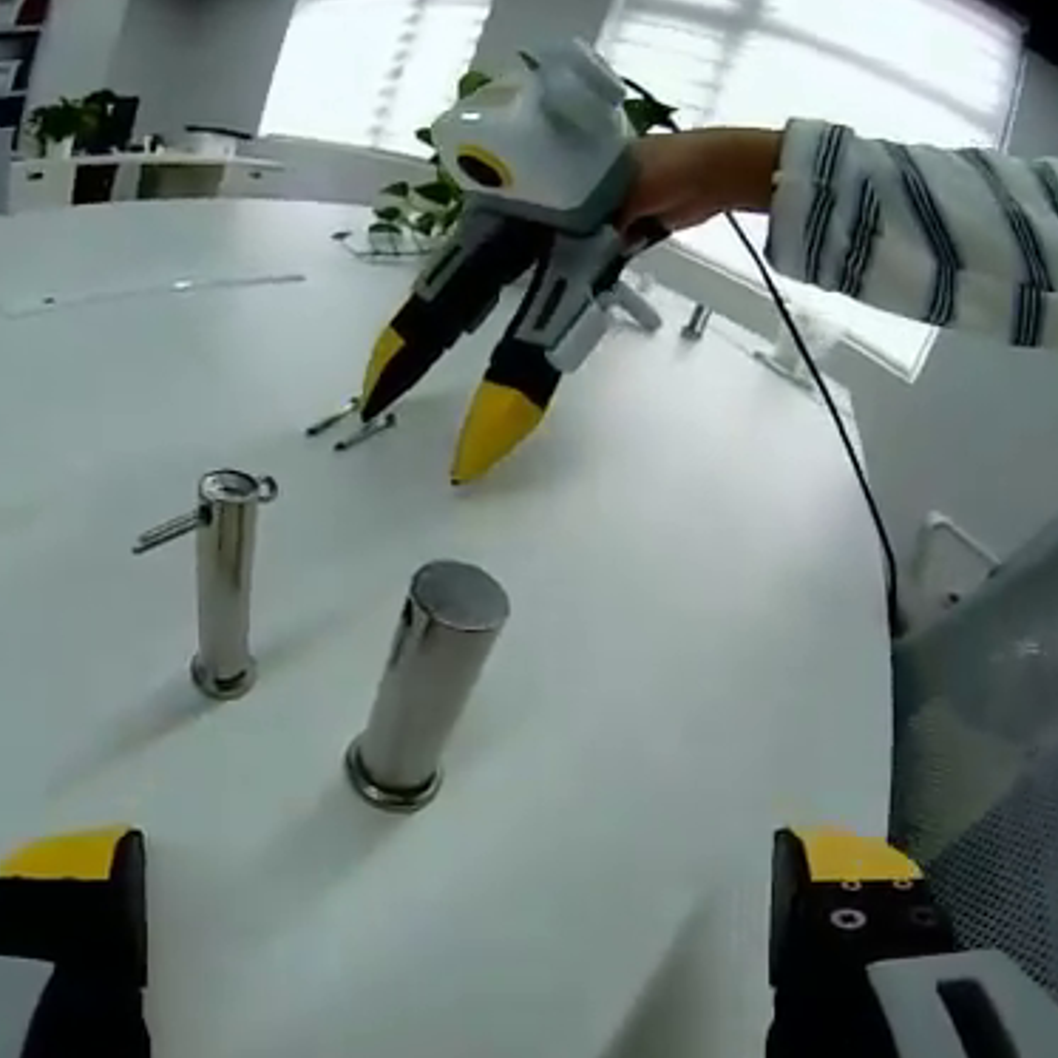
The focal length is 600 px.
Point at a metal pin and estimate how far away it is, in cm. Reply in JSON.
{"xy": [455, 608], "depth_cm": 11.1}
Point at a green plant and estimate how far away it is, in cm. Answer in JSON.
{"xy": [418, 211], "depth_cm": 67.8}
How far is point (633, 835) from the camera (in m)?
0.157
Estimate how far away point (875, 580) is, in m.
0.365
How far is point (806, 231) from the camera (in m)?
0.223
